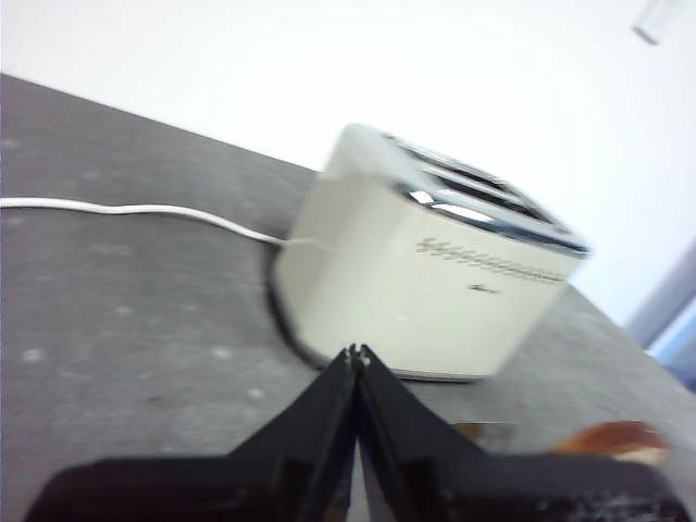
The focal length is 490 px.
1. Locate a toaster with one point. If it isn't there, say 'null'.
column 435, row 295
